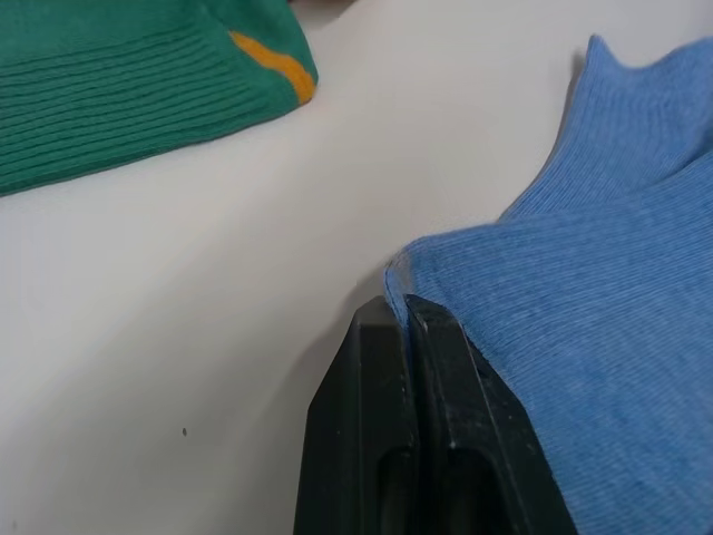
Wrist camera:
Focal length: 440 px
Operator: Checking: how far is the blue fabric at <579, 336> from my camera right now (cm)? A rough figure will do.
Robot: Around 10 cm
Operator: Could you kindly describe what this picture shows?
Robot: A black gripper is pinching a corner of blue ribbed fabric on a white surface, with a green ribbed fabric item with an orange patch lying nearby.
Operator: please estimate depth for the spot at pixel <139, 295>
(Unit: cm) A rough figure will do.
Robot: Around 11 cm
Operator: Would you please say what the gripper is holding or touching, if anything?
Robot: The gripper is pinching the edge of a piece of blue ribbed fabric.
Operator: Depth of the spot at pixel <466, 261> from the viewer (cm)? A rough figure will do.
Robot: Around 11 cm
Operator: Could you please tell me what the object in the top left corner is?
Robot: Green ribbed fabric, possibly a sock
